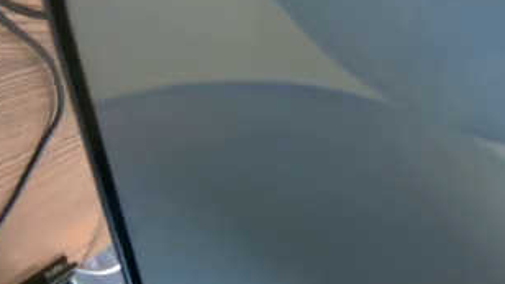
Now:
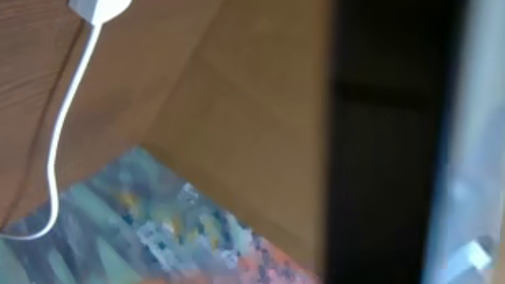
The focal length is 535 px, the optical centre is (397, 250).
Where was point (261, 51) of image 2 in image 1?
hidden
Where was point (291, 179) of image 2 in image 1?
hidden
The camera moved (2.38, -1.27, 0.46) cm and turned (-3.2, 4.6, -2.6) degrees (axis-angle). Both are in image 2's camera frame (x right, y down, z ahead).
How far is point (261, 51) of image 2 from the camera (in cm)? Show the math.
Same point in image 1: hidden, so can't triangulate
Estimated depth ≈ 85.6 cm
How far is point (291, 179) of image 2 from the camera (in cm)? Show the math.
Same point in image 1: hidden, so can't triangulate
Estimated depth ≈ 96.8 cm
